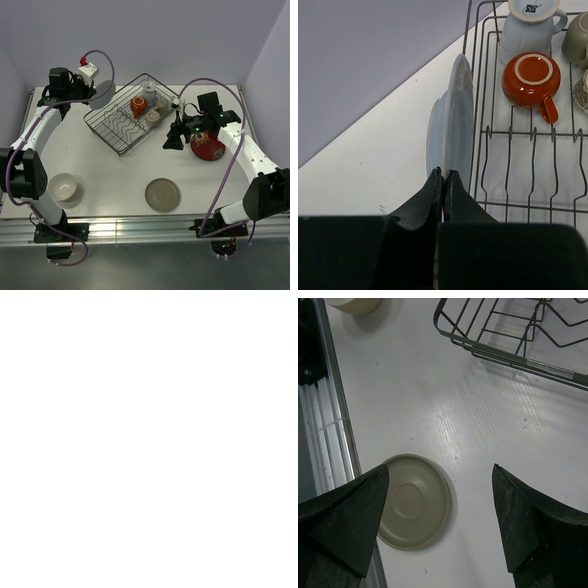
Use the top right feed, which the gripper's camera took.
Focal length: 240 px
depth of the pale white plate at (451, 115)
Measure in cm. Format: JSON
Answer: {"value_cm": 15.1}
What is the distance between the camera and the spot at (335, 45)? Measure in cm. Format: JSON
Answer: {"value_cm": 32.3}
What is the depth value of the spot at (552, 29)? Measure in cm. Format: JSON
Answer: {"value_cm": 33.6}
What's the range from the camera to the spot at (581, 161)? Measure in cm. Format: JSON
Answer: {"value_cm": 34.1}
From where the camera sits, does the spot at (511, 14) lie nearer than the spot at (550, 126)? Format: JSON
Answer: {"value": true}
